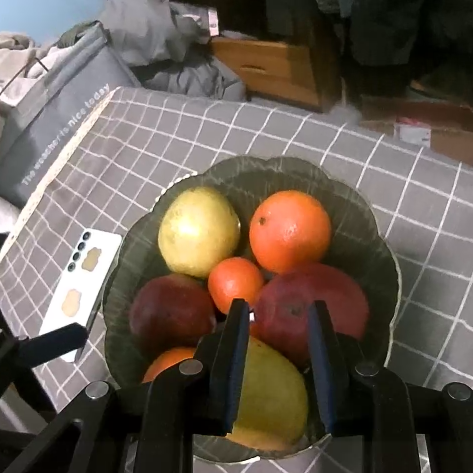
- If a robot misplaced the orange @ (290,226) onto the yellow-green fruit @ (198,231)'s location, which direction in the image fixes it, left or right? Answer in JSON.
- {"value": "right"}
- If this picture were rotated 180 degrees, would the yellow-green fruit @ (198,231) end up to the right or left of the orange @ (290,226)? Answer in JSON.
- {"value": "right"}
